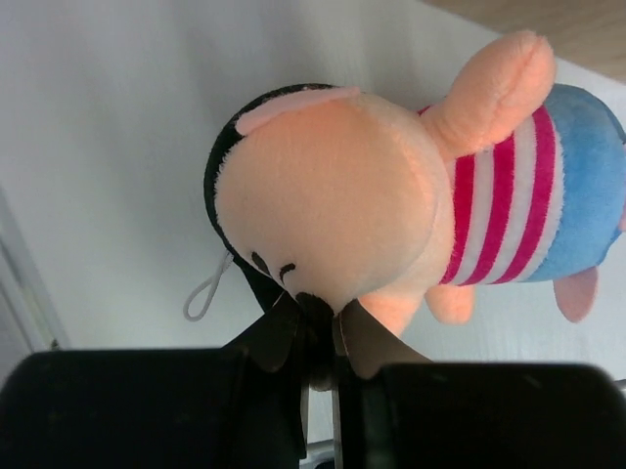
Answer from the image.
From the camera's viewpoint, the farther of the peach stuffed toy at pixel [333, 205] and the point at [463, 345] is the point at [463, 345].
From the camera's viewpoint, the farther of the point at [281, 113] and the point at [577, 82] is the point at [577, 82].
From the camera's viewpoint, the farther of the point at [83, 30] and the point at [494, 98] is the point at [83, 30].
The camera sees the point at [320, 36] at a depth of 8 in.
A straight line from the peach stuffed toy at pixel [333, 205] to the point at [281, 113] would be 1 in long.
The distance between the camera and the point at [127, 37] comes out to 8 in.
